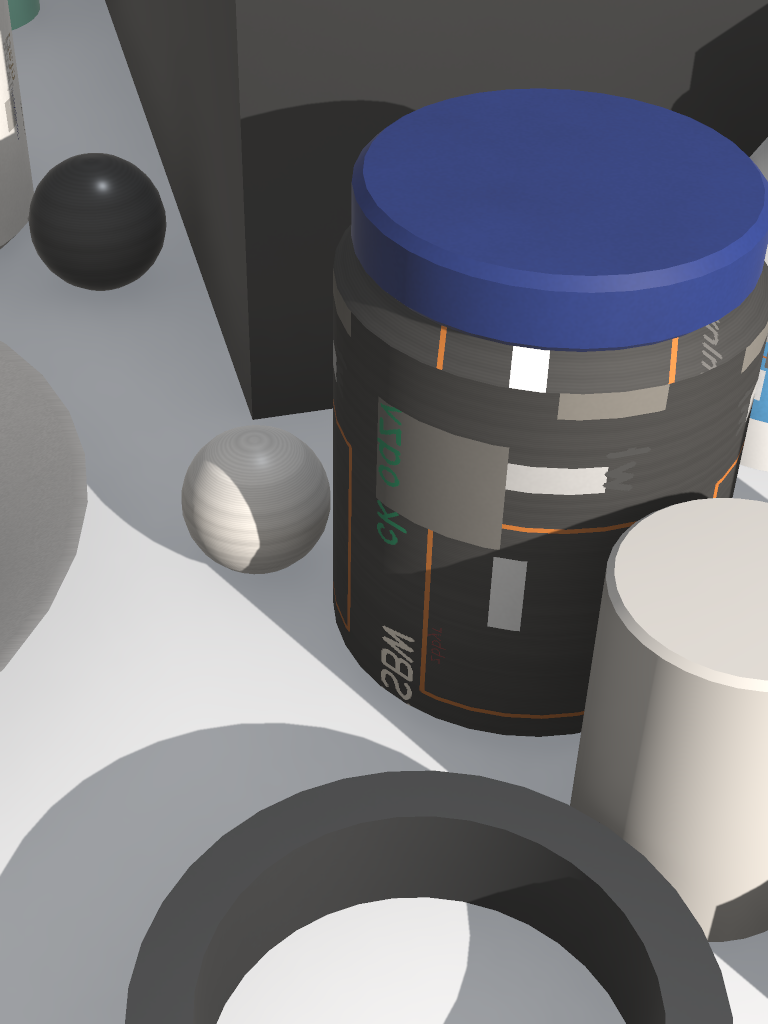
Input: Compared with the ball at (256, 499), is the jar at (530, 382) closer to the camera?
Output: yes
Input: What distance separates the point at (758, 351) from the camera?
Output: approximately 28.0 cm
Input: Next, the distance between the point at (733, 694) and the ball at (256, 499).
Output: approximately 13.1 cm
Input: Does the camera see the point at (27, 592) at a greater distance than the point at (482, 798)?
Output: yes
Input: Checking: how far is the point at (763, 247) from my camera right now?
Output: approximately 27.0 cm
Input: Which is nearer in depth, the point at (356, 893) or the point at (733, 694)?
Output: the point at (733, 694)
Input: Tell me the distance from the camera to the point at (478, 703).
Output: approximately 31.1 cm
